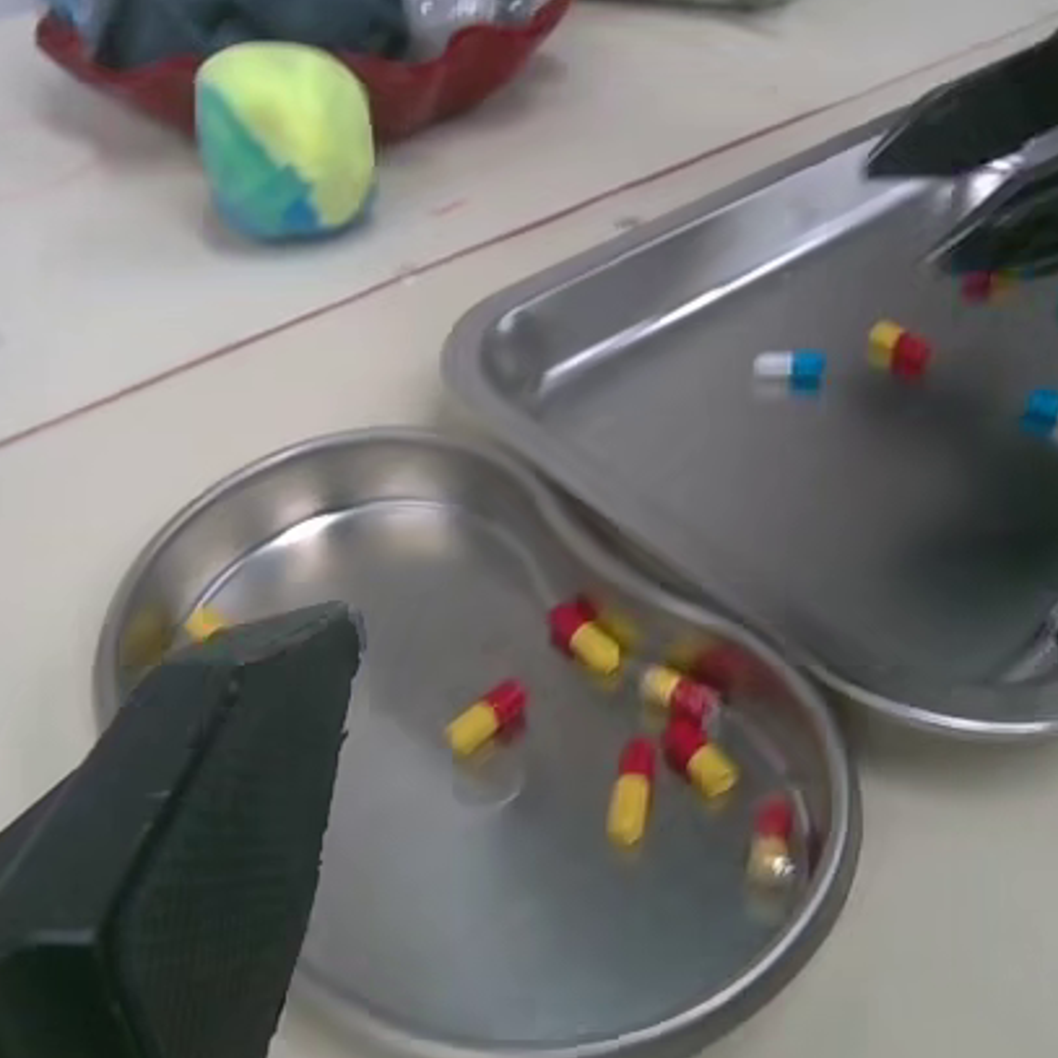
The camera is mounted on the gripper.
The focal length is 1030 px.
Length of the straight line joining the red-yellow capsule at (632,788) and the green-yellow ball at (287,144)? Approximately 10.4 in
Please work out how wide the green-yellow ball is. Approximately 2.4 in
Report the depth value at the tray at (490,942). Approximately 7.5 in
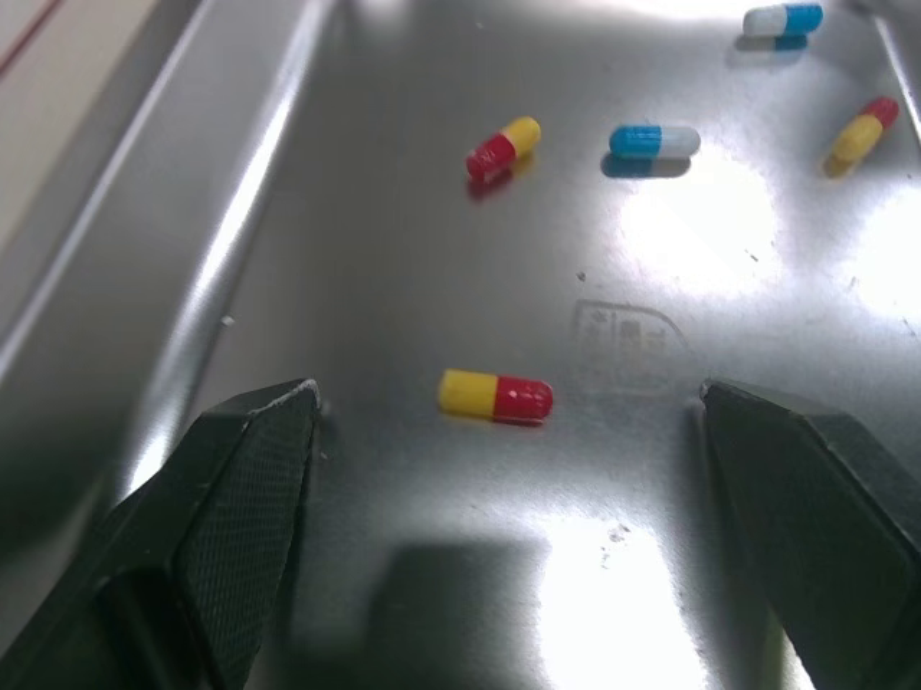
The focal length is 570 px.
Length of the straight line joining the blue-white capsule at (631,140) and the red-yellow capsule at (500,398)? Approximately 2.8 in
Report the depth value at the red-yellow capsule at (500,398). Approximately 4.0 in
